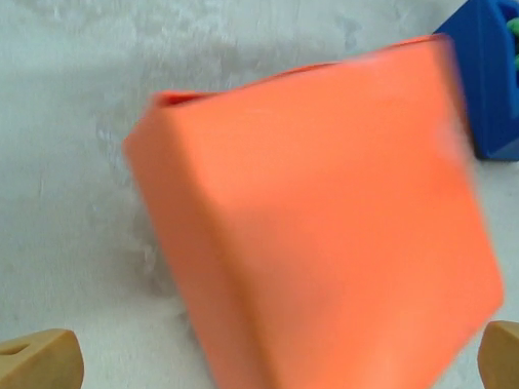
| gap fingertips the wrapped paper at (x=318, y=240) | 6 centimeters |
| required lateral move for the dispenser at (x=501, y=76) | right |
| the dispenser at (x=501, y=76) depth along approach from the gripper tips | 30 centimeters |
